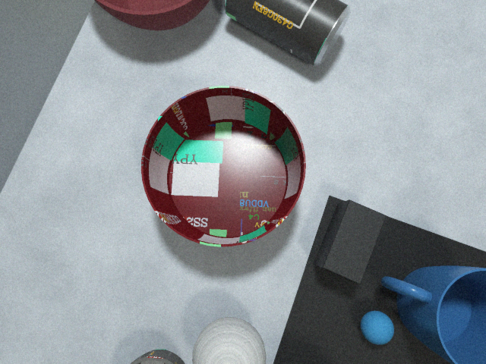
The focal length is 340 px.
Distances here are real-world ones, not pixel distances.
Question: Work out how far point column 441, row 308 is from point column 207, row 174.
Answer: 27 cm.

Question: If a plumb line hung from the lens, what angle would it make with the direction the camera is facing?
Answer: 10°.

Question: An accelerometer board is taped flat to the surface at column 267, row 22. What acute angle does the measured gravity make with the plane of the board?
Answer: 24°.

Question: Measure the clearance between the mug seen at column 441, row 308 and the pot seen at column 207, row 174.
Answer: 11 cm.

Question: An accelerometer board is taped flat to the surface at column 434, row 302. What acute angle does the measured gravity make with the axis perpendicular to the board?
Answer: 88°.

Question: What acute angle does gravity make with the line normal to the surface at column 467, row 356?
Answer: 86°.

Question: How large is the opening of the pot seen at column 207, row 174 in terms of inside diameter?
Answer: 14 cm.

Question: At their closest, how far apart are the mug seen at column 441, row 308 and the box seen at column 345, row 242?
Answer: 2 cm.

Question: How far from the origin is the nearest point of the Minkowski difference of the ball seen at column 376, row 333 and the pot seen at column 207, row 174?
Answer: 12 cm.

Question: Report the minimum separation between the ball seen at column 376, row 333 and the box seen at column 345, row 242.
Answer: 3 cm.

